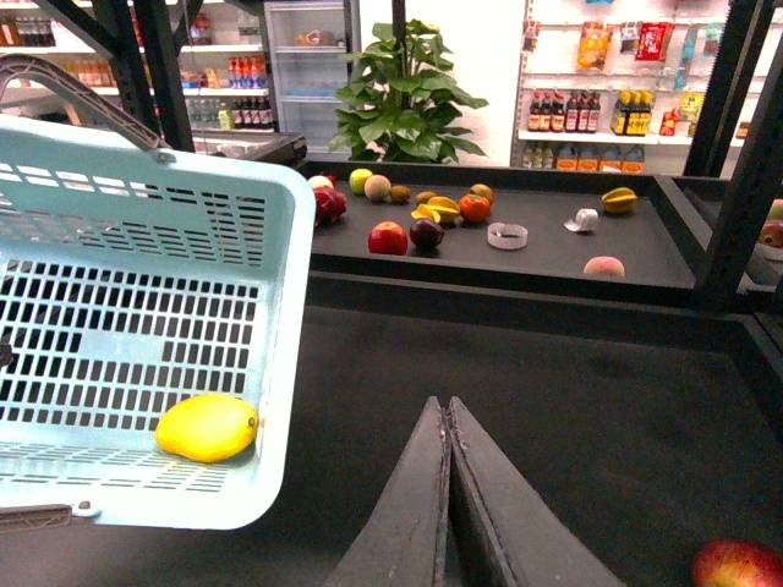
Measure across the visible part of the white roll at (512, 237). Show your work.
Physical size: about 9.9 cm
Edges: (486, 235), (527, 239)
Apparent size = sqrt((527 - 486)^2 + (239 - 235)^2) = 41 px
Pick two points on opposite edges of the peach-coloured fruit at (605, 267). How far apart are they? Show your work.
Physical size: about 8.0 cm
Edges: (584, 267), (624, 267)
Apparent size = 624 - 584 = 40 px
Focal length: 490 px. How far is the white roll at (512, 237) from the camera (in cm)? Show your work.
Distance from the camera = focal length * physical size / apparent size = 490 * 9.9 / 41 = 118.3 cm
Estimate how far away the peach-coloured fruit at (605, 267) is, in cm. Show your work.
Distance from the camera = focal length * physical size / apparent size = 490 * 8.0 / 40 = 98.0 cm
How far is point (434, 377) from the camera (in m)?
0.790
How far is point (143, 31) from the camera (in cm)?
84.6
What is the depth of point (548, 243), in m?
1.208
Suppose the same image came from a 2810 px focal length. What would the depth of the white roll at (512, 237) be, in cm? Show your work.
Distance from the camera = focal length * physical size / apparent size = 2810 * 9.9 / 41 = 678.5 cm
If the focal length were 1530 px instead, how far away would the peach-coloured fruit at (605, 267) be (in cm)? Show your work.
Distance from the camera = focal length * physical size / apparent size = 1530 * 8.0 / 40 = 306.0 cm
